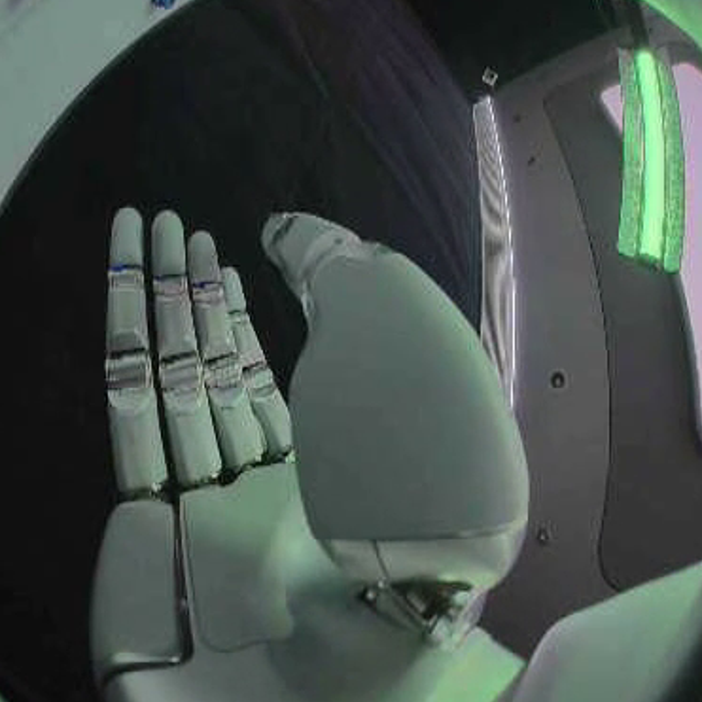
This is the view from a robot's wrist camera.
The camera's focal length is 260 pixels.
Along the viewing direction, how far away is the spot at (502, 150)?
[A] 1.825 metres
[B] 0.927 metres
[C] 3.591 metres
A
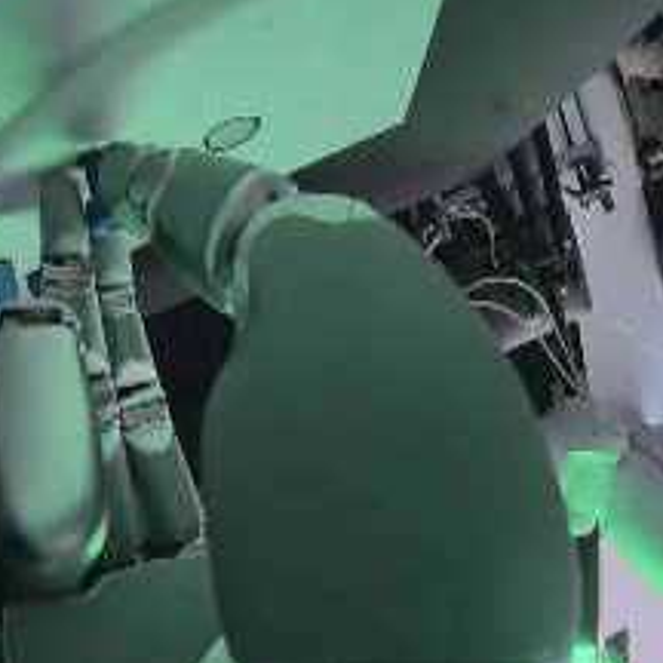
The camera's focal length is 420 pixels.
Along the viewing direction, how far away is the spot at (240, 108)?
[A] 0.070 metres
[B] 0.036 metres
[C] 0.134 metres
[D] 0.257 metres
C
